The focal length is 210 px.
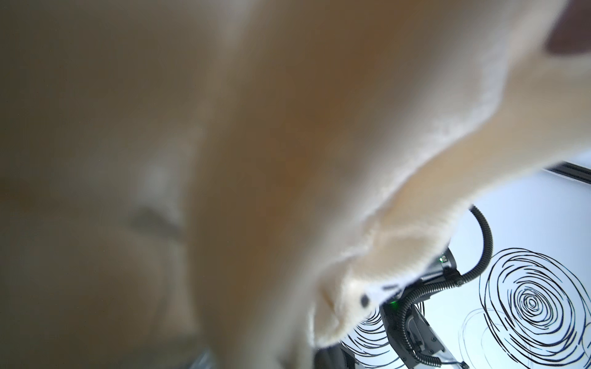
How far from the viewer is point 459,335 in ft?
1.779

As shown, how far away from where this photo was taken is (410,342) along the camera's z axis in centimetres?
27.5

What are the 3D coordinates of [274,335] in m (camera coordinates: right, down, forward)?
(-0.007, 0.049, 0.072)

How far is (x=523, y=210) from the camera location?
60.6 cm

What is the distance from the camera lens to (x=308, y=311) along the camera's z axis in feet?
0.271

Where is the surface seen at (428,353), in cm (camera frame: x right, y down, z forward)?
(18.3, 21.6, 28.1)

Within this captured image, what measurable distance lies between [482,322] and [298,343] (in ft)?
2.484

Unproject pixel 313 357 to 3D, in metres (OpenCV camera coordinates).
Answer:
(0.006, 0.047, 0.060)

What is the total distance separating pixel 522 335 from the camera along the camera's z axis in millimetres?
536

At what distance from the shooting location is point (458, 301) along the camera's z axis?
56.6 cm

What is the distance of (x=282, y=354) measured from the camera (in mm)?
63

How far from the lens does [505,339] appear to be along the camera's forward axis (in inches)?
21.17

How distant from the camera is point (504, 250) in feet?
1.932
